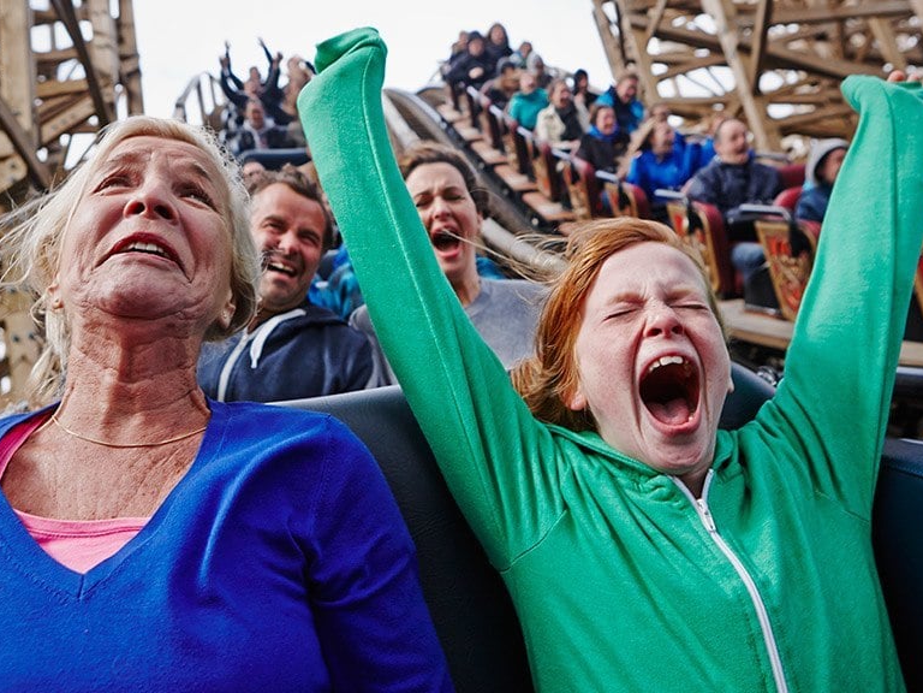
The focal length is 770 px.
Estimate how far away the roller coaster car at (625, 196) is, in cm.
453.1
